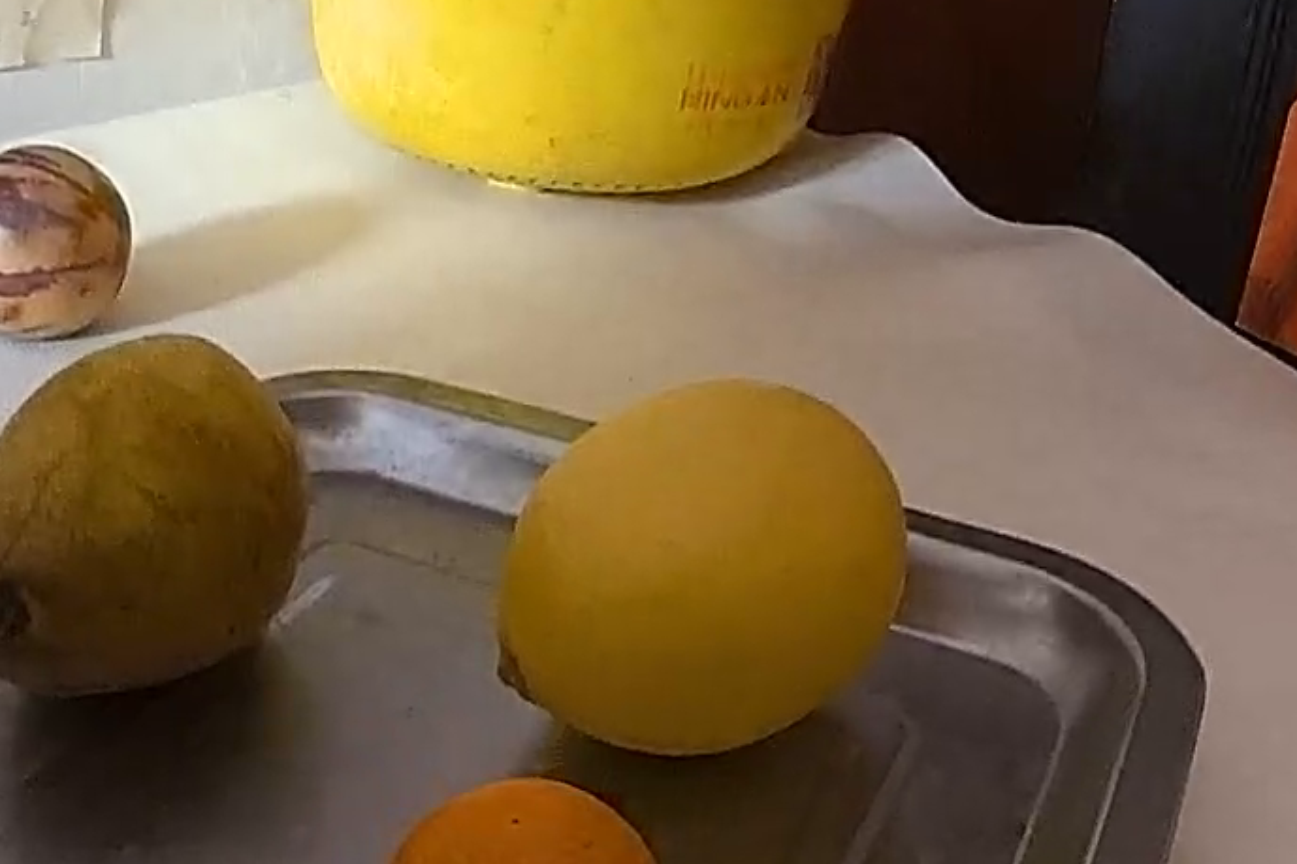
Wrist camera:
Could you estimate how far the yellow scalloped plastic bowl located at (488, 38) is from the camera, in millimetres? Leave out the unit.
377
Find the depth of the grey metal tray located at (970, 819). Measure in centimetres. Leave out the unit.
20.3
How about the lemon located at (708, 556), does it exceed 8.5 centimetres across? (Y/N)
N.
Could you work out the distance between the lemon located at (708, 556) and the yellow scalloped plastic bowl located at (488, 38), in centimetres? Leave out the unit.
24.4
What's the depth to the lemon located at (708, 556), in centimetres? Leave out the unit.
18.7
